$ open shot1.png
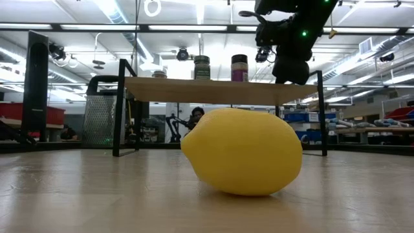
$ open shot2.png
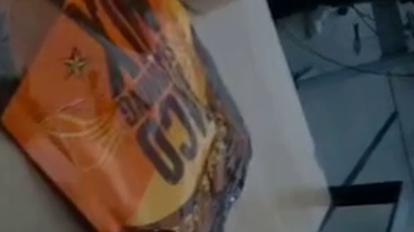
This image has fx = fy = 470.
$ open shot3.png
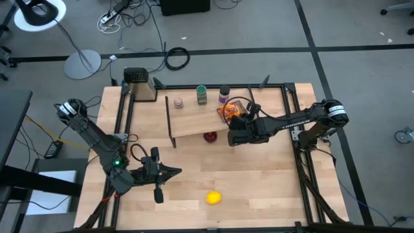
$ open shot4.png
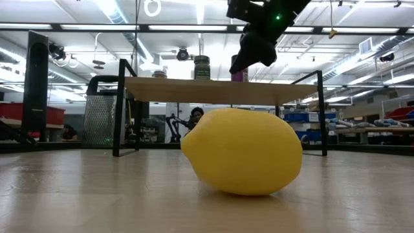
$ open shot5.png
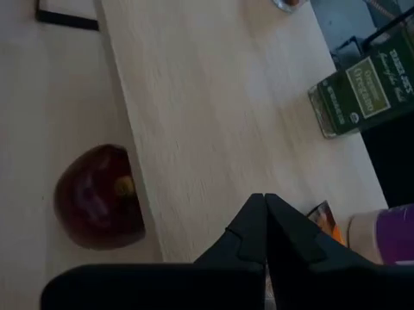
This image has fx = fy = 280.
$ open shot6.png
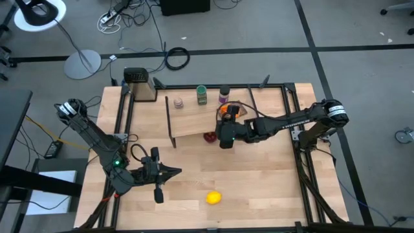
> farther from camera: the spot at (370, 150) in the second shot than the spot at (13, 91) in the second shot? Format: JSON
{"estimate": true}
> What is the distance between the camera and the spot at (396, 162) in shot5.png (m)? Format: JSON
{"estimate_m": 1.71}
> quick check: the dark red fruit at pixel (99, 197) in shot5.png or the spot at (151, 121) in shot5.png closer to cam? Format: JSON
{"estimate": "spot at (151, 121) in shot5.png"}
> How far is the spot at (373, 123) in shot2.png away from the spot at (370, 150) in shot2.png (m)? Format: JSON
{"estimate_m": 0.27}
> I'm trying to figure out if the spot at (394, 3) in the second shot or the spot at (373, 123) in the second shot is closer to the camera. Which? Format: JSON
{"estimate": "spot at (394, 3) in the second shot"}
